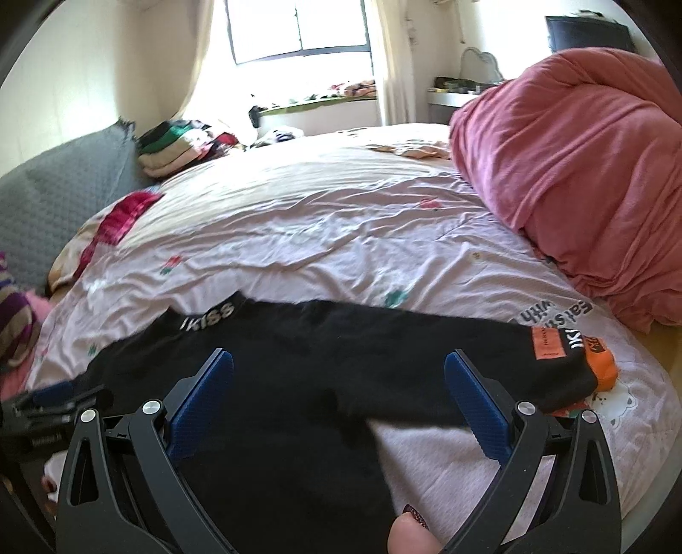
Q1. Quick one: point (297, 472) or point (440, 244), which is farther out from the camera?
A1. Point (440, 244)

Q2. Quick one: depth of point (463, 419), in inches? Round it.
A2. About 7 in

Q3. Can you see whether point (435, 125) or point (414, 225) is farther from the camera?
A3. Point (435, 125)

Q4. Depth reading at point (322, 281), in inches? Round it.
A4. About 15 in

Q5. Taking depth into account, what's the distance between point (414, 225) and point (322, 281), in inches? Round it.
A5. About 9 in

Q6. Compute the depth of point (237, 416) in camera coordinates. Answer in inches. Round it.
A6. About 9 in

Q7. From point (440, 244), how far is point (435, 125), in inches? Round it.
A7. About 58 in

